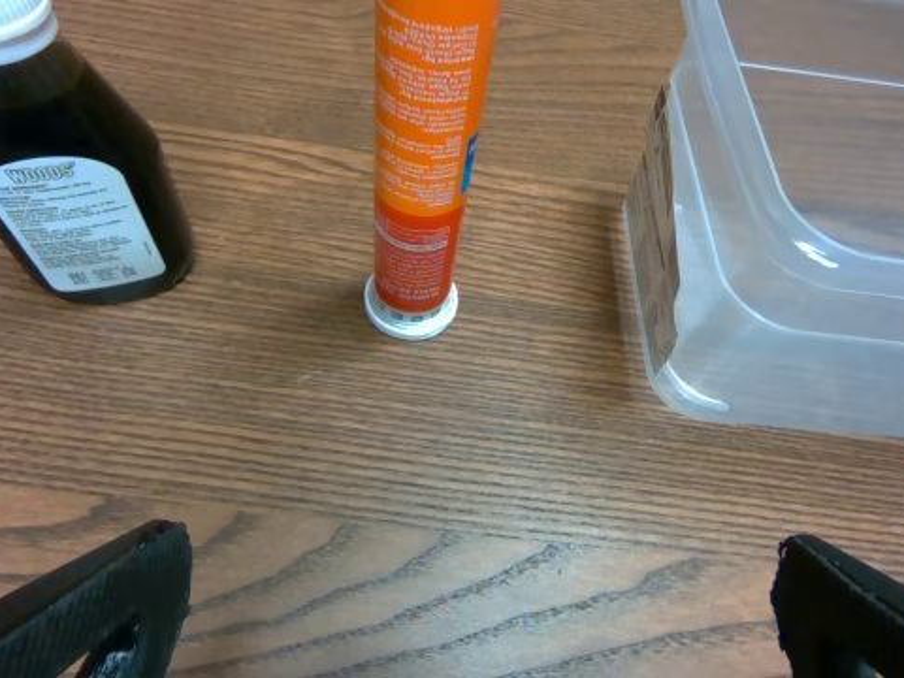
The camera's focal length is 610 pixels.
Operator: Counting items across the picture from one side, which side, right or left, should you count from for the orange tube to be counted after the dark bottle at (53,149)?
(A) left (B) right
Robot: (A) left
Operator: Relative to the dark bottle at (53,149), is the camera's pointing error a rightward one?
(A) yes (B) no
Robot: (A) yes
